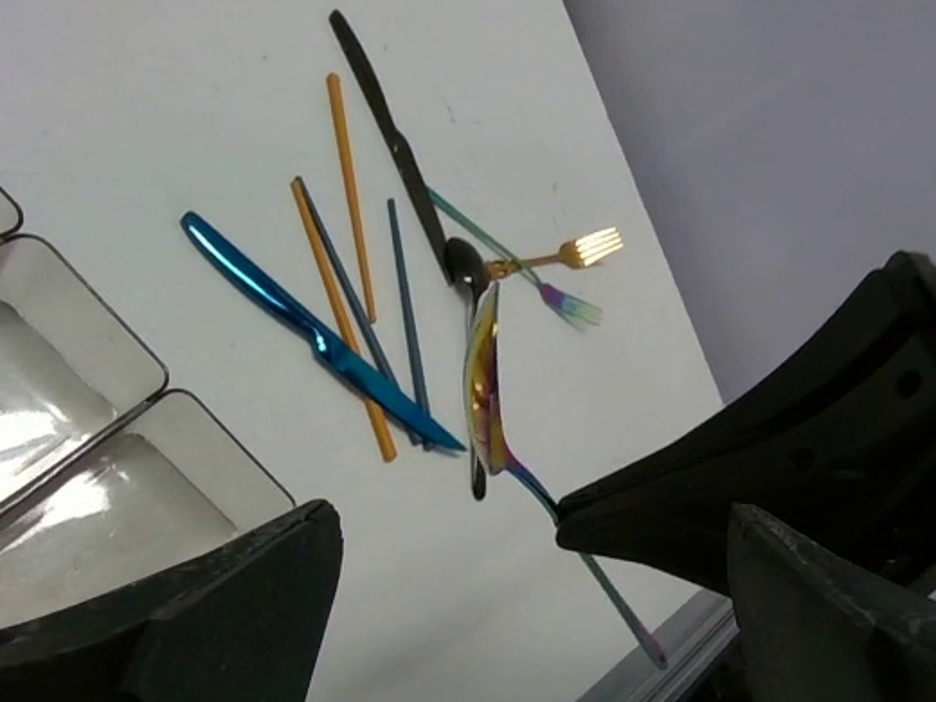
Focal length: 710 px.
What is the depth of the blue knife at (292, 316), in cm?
40.9
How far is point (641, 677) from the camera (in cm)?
56.9
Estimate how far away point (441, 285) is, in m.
0.525
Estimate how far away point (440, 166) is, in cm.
56.1
